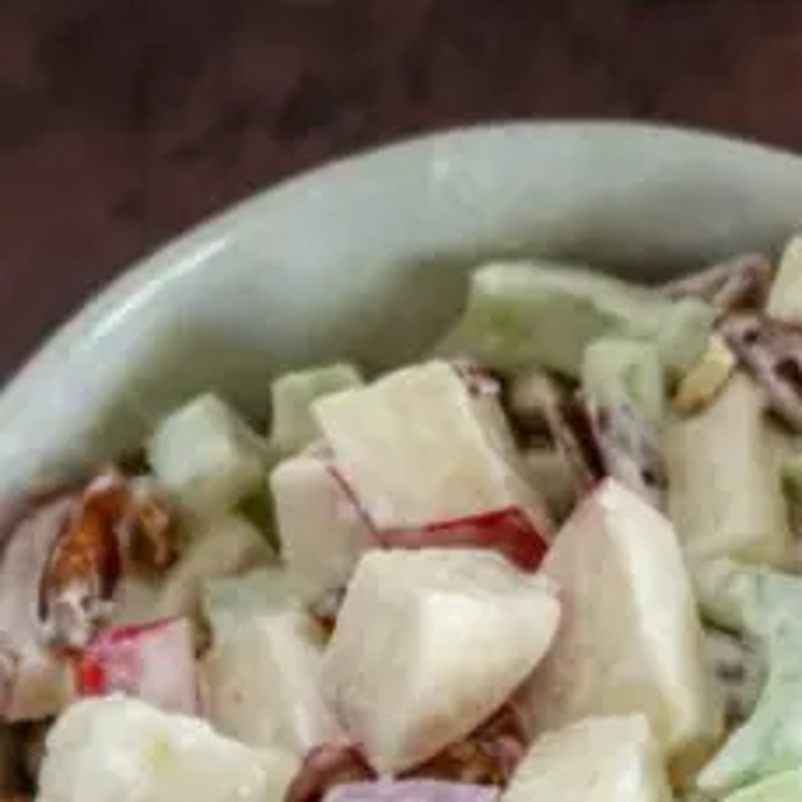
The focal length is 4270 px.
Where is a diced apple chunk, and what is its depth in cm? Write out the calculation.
Location: (625, 628)
Opposite edges: (600, 488), (667, 758)
Size in pixels = √((667 - 600)² + (758 - 488)²) = 278 px
Actual size ≈ 2.5 cm
Depth = focal length · actual size / size in pixels = 4270 · 2.5 / 278 = 38.4 cm
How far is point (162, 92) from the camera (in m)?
0.496
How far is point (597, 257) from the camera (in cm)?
43.0
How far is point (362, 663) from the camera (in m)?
0.384
